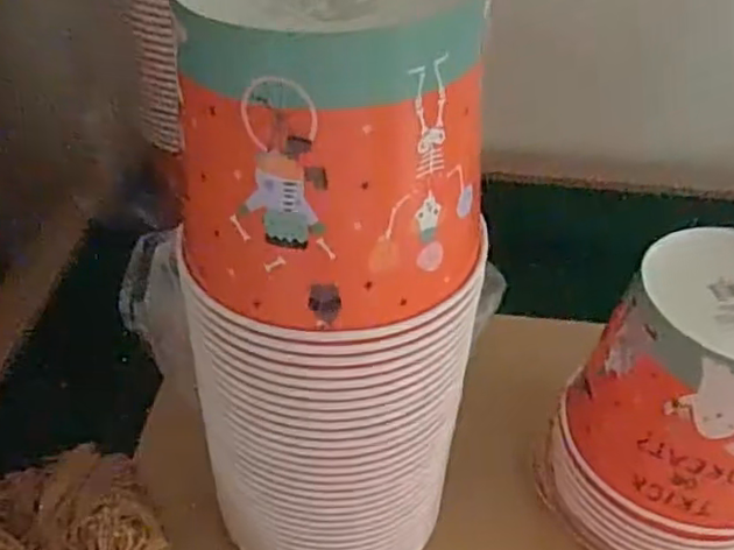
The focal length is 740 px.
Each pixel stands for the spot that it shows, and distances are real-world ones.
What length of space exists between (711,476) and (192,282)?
1.073 ft

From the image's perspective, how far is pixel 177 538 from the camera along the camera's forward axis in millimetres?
567

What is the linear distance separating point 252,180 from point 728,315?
306mm

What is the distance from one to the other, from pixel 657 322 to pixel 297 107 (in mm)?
263

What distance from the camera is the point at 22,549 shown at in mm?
454

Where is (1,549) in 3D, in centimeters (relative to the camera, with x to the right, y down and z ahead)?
(-22.6, 17.0, 44.5)

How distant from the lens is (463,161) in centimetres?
32.7

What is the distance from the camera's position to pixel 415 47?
304mm

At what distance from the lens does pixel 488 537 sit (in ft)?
1.87

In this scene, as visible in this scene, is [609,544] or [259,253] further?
[609,544]

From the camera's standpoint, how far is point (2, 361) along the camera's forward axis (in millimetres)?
650

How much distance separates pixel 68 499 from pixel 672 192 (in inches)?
27.41

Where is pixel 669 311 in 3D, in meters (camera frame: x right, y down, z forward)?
(0.175, 0.022, 0.438)

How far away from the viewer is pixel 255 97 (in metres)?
0.29

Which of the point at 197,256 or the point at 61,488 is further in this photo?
the point at 61,488

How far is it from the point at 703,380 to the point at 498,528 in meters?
0.22

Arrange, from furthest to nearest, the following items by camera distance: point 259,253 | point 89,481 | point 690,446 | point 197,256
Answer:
1. point 89,481
2. point 690,446
3. point 197,256
4. point 259,253

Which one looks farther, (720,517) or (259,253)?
(720,517)

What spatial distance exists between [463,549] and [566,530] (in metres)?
0.08

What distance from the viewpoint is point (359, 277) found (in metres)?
0.32

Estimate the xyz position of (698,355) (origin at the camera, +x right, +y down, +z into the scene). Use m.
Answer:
(0.183, 0.045, 0.417)

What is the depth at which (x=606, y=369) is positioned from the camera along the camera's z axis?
0.48 metres

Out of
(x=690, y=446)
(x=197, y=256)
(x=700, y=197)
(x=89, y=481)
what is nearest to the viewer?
(x=197, y=256)
